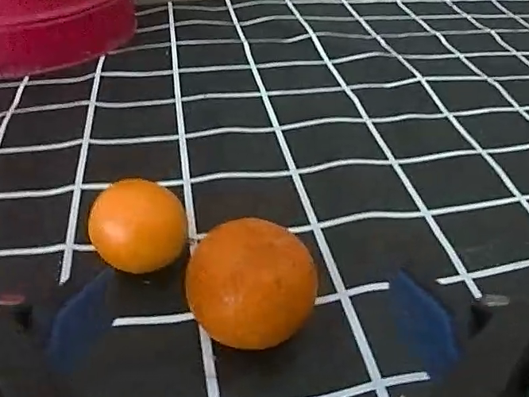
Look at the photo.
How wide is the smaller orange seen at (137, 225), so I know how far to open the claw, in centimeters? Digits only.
3.2
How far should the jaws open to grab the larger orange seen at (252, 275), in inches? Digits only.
1.4
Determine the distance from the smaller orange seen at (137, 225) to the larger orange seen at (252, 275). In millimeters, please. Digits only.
46
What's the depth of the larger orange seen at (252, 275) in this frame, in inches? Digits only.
6.1
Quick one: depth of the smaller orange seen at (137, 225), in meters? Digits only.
0.181
